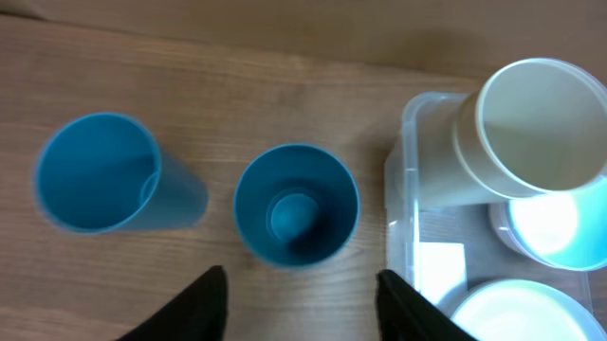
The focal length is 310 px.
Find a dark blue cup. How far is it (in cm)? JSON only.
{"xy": [112, 185], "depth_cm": 30.2}
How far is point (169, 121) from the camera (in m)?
0.41
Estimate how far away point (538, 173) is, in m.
0.23
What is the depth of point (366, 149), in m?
0.41
